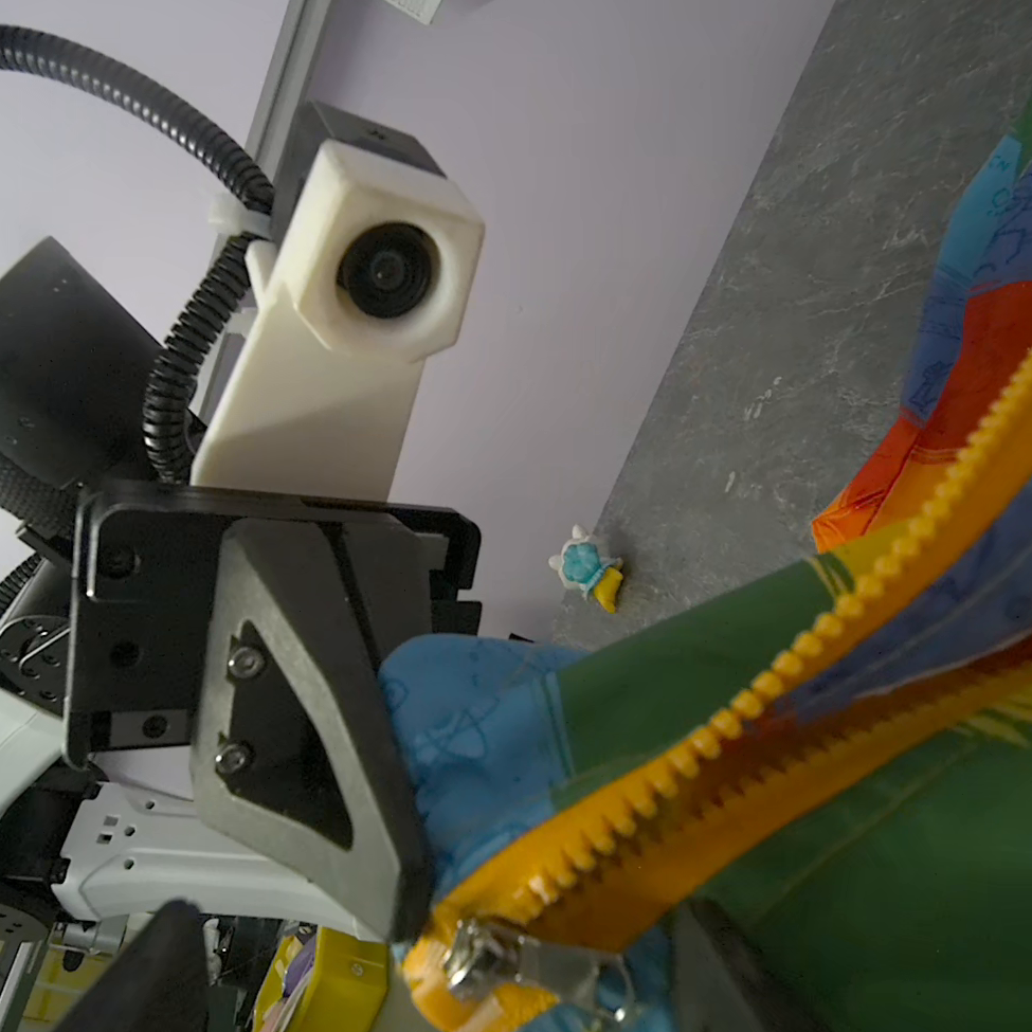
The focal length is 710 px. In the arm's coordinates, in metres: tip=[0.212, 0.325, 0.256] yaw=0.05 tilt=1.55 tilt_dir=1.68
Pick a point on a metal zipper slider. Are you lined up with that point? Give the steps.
Metal zipper slider: pixel (482, 953)
Spot straight below the gripper: (476, 953)
Gap right in the image ≈ 0.001 m
Gap up in the image ≈ 0.000 m
Image right, in the arm's axes = (cos(yaw), sin(yaw)) = (cos(0.05), sin(0.05)) = (0.999, 0.050)
Image up, in the arm's axes = (-sin(yaw), cos(yaw)) = (-0.050, 0.999)
Move = gap right × image right + gap up × image up = 0.001 × (0.999, 0.050) + 0.000 × (-0.050, 0.999) = (0.001, 0.000) m
Goal = tip + move = (0.212, 0.325) + (0.001, 0.000) = (0.213, 0.325) m
Length of the move = √(0.001² + 0.000²) = 0.001 m
Lined up (within 0.02 m)? 0.001 < 0.02, so yes
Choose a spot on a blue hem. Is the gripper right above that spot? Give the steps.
Blue hem: pixel (466, 732)
Spot straight below the gripper: (476, 953)
Gap right in the image ≈ 0.008 m
Gap up in the image ≈ 0.029 m
Image right, in the arm's axes = (cos(yaw), sin(yaw)) = (cos(0.05), sin(0.05)) = (0.999, 0.050)
Image up, in the arm's axes = (-sin(yaw), cos(yaw)) = (-0.050, 0.999)
Move = gap right × image right + gap up × image up = 0.008 × (0.999, 0.050) + 0.029 × (-0.050, 0.999) = (0.007, 0.029) m
Goal = tip + move = (0.212, 0.325) + (0.007, 0.029) = (0.219, 0.354) m
Length of the move = √(0.007² + 0.029²) = 0.030 m
Lined up (within 0.02 m)? 0.030 ≥ 0.02, so no
